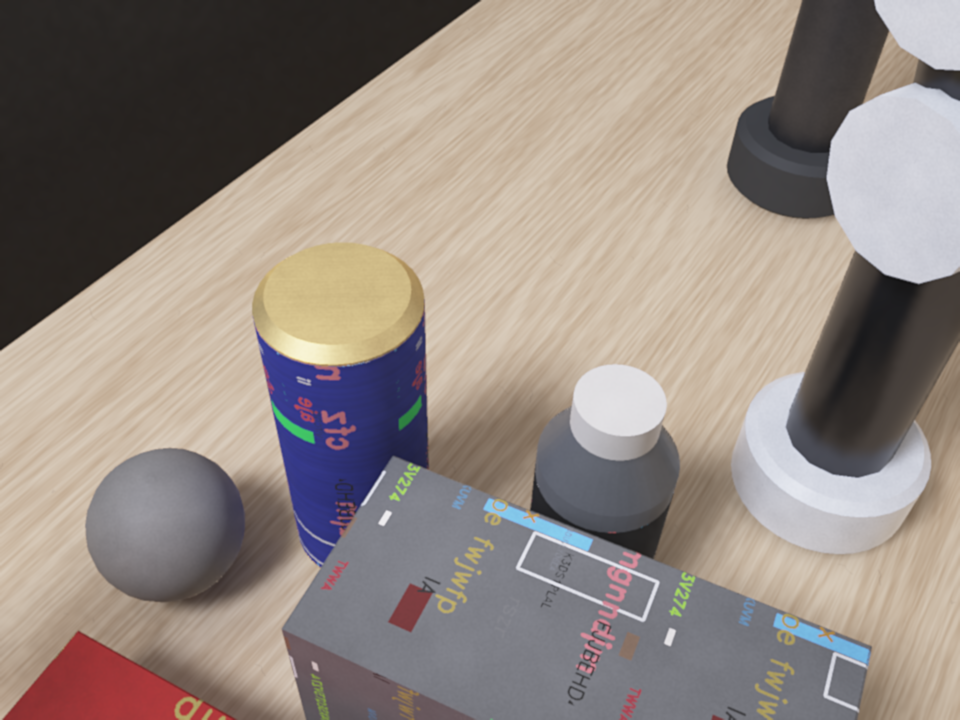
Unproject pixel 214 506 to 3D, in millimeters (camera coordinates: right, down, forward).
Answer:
(-95, 52, 352)

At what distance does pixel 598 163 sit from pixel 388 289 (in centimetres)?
29.6

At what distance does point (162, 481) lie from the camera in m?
0.347

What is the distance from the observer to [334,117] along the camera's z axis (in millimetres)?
591

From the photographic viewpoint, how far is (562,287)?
0.498m

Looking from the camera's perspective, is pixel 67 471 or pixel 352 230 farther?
pixel 352 230

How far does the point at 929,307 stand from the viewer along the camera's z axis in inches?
12.31

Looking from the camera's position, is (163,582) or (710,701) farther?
(163,582)

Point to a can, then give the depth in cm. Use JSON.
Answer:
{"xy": [342, 378], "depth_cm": 29.2}

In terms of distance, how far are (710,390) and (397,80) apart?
0.297 meters

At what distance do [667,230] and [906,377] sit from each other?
0.212 metres

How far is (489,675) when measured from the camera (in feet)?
0.862

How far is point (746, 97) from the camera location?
0.617m

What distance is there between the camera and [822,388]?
362 mm

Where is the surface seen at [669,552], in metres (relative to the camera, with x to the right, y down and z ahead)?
(0.076, 0.078, 0.397)

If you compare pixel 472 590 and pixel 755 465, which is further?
pixel 755 465

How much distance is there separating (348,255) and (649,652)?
0.491 feet

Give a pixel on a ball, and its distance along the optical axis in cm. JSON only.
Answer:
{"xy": [165, 525], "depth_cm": 34.1}

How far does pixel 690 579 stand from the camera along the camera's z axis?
28.3cm
